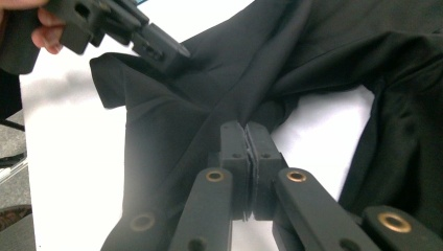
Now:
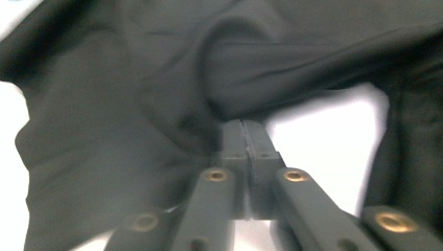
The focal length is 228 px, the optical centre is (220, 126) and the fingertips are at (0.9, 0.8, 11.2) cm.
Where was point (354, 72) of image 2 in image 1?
[344, 71]
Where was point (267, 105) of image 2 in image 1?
[277, 106]
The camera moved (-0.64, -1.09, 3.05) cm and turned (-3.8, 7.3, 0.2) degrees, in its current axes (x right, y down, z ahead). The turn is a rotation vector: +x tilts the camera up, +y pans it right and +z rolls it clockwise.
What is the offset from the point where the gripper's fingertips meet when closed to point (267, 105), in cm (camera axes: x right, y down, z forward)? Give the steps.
In image 1: (277, 106)
Lens distortion: small
With the camera's turn undone = (277, 106) rotated by (3.8, -7.3, -0.2) degrees = (247, 91)
Disparity in x = 247 - 267 = -20 px
Pixels from centre = 247 - 220 = 27 px
Depth = (focal length × move right - pixels from centre × move ahead) / disparity = (228 × (-0.64) - 27 × 3.05) / (-20) = (-145.92 - 82.35) / (-20) = -228.27 / (-20) = 11.4 cm
Right of the camera = (x - centre x) × depth / focal length = (267 - 220) × 11.4 / 228 = 2.4 cm
Down from the camera = (y - centre y) × depth / focal length = (105 - 126) × 11.4 / 228 = -1.1 cm
From the fingertips = (right, down, depth) - fingertips = (2.4, -1.1, 11.4) - (0.9, 0.8, 11.2) = (1.5, -1.9, 0.2) cm
Would closing now pinch that exact spot? maybe
